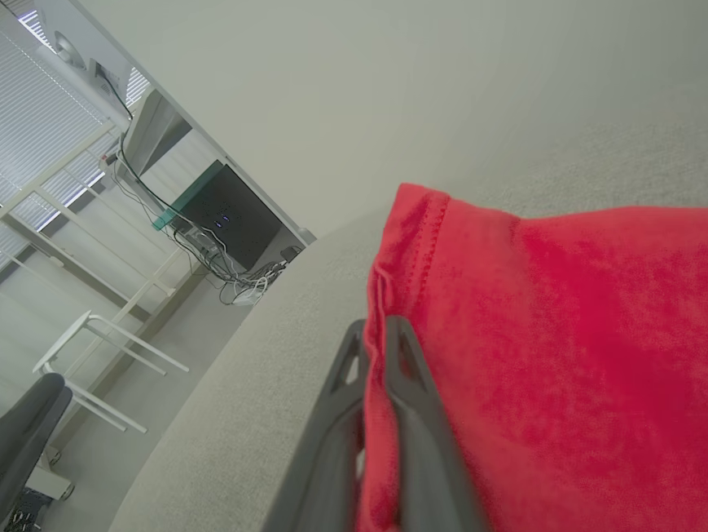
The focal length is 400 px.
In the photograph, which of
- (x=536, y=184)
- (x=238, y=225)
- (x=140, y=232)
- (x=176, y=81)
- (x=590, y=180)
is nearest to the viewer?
(x=590, y=180)

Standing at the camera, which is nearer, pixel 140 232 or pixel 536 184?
pixel 536 184

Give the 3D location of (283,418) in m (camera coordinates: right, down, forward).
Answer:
(-0.049, 0.106, 0.273)

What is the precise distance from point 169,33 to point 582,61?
0.768m

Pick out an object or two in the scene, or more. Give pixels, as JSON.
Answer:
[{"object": "red cloth", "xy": [624, 359]}]

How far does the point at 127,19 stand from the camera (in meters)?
0.868

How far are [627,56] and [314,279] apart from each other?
492mm

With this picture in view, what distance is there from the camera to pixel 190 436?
37.1cm

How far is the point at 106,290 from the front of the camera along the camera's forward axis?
2.678 m

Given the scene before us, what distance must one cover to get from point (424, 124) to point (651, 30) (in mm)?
344

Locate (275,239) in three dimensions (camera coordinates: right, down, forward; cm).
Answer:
(-44.8, -14.9, 231.7)

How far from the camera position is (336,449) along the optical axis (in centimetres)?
6.6

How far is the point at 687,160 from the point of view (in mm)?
188

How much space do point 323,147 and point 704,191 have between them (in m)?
0.779

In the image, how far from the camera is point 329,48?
2.315ft

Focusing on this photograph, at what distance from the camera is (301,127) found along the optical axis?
2.847 ft

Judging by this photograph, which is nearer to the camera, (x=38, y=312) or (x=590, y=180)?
(x=590, y=180)

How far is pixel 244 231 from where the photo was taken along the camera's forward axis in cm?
219.9
